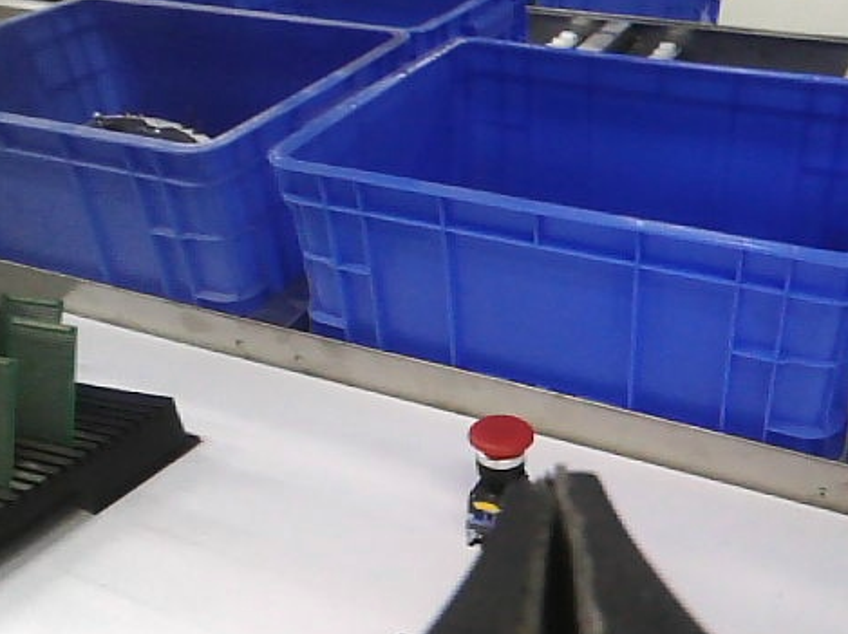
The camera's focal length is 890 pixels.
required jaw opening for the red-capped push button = 3.6 cm
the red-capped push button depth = 50.9 cm
